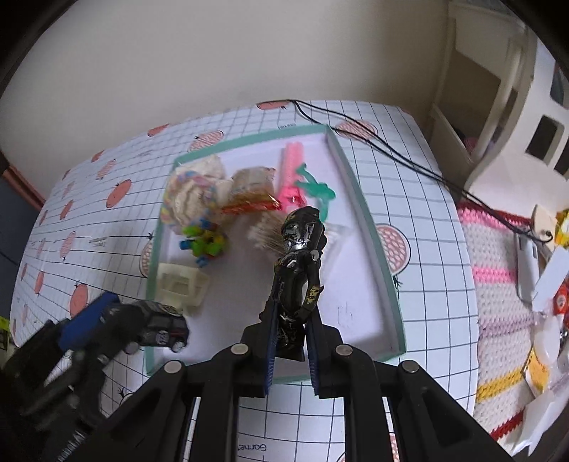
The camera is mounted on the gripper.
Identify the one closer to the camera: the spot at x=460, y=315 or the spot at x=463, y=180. The spot at x=460, y=315 is closer to the camera.
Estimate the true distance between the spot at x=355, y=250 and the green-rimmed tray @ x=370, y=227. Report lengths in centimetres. Approximately 2.8 centimeters.
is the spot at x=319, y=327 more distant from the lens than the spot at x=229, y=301 No.
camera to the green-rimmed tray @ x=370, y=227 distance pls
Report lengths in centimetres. Looks like 19.8 centimeters.
